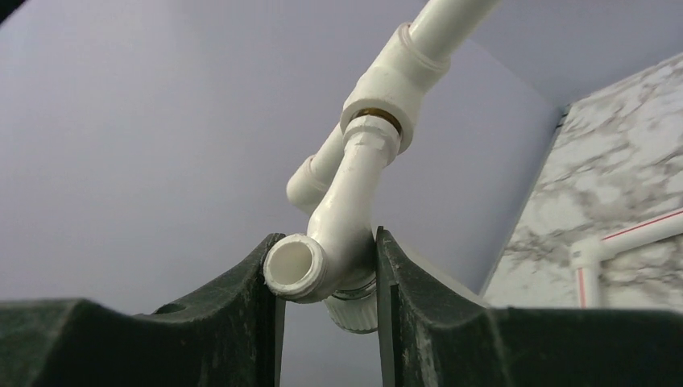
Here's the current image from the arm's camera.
> Checking: how far is the white faucet at (350, 210) from my camera right now?
Options: 11.4in | 2.4in | 5.3in
5.3in
> Please report the distance between the lens and the surface at (280, 260).
Options: 4.5in | 2.5in
4.5in
> Estimate the camera's range to the surface at (587, 205).
Options: 206.9in | 45.0in | 96.6in | 21.0in
21.0in
